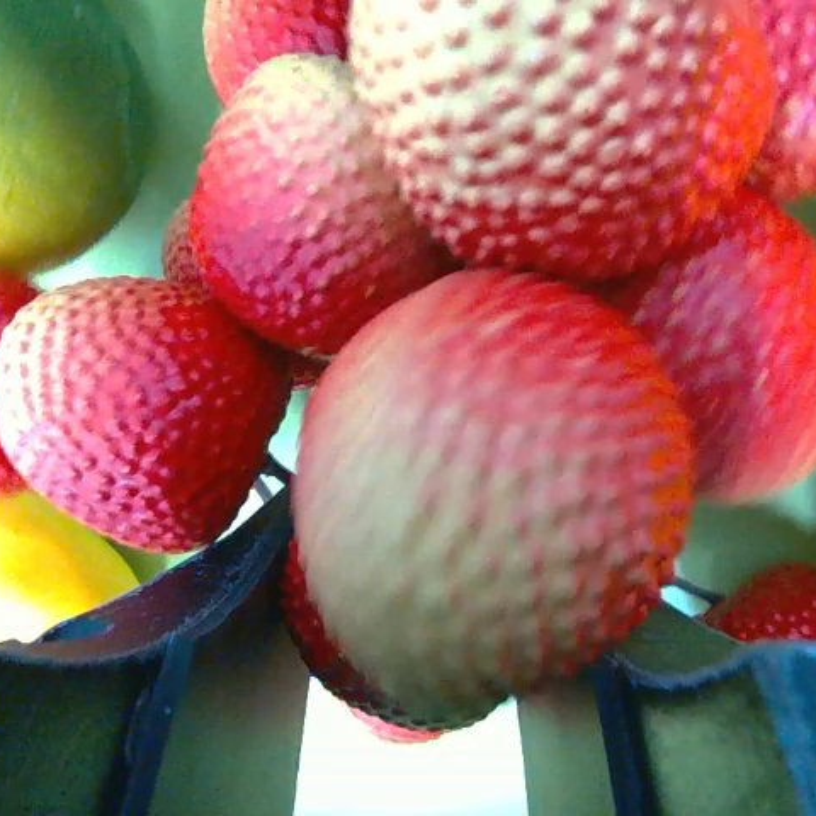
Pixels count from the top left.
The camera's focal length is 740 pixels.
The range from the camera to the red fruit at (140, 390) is 9.3 cm.
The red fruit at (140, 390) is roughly 3.8 cm across.
